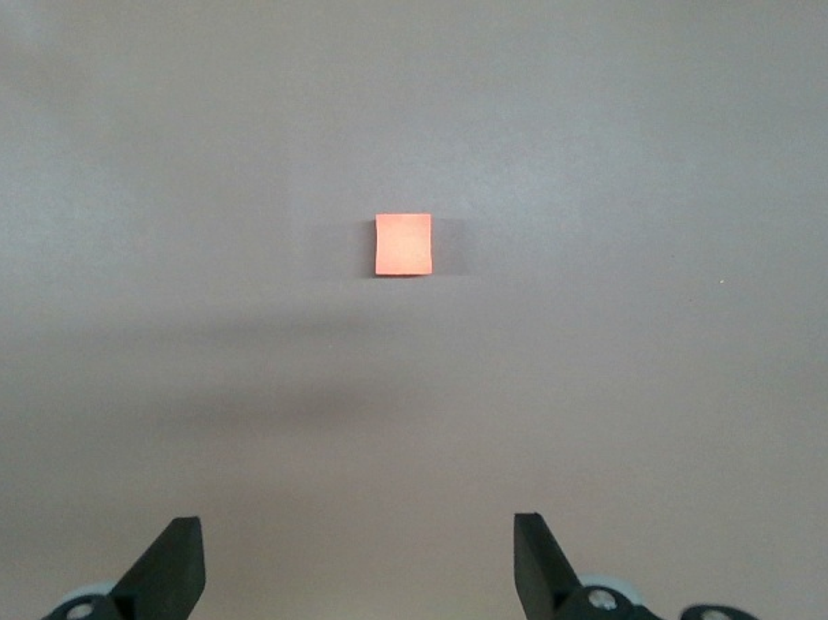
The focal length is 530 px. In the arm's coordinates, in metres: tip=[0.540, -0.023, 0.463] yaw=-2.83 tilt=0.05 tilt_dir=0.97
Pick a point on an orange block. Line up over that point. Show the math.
Orange block: pixel (403, 245)
Where the gripper would land: (397, 322)
Gap right in the picture ≈ 0.009 m
Gap up in the picture ≈ 0.091 m
Picture right, in the arm's axes = (cos(yaw), sin(yaw)) = (cos(-2.83), sin(-2.83)) = (-0.952, -0.307)
Picture up, in the arm's axes = (-sin(yaw), cos(yaw)) = (0.307, -0.952)
Move = gap right × picture right + gap up × picture up = 0.009 × (-0.952, -0.307) + 0.091 × (0.307, -0.952) = (0.019, -0.089) m
Target = tip + move = (0.540, -0.023) + (0.019, -0.089) = (0.559, -0.112) m
Distance to move = √(0.019² + (-0.089)²) = 0.091 m
Lined up before the move (within 0.02 m)? 0.091 ≥ 0.02, so no
